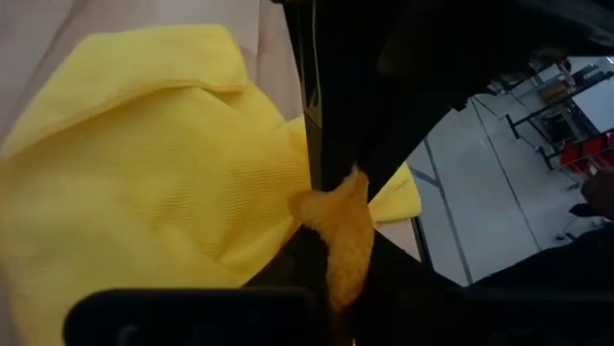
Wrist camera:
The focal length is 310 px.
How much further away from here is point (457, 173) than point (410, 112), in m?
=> 2.54 metres
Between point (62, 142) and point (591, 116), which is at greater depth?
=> point (591, 116)
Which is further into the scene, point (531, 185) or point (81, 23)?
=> point (531, 185)
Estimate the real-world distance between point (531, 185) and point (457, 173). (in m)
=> 1.32 metres
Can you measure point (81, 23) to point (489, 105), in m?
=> 4.47 metres
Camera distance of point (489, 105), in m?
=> 3.88 metres
